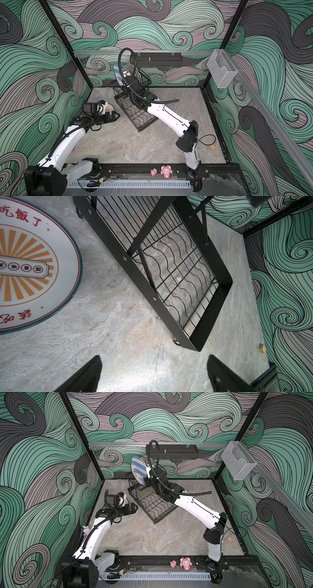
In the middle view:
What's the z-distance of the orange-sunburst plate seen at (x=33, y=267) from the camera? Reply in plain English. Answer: The distance from the camera to the orange-sunburst plate seen at (x=33, y=267) is 188 millimeters.
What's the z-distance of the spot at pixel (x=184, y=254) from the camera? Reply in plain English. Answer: The distance from the camera to the spot at pixel (x=184, y=254) is 353 millimeters.
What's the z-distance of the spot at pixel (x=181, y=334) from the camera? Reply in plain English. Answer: The distance from the camera to the spot at pixel (x=181, y=334) is 243 millimeters.
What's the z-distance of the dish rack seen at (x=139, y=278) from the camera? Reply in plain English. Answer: The distance from the camera to the dish rack seen at (x=139, y=278) is 223 millimeters.
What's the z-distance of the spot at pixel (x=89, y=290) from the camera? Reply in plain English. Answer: The distance from the camera to the spot at pixel (x=89, y=290) is 226 millimeters.
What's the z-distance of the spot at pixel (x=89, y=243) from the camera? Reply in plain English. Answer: The distance from the camera to the spot at pixel (x=89, y=243) is 241 millimeters.
